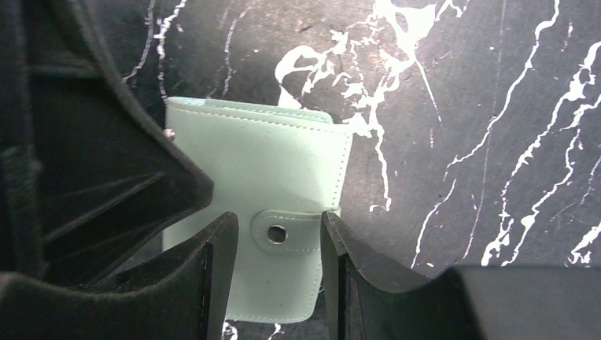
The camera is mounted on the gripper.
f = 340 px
camera range to point x=565, y=127 (cm) = 17.2
point x=323, y=154 distance to camera (cm) = 15.1
spatial distance point x=200, y=282 to point x=481, y=223 (cm) = 15.5
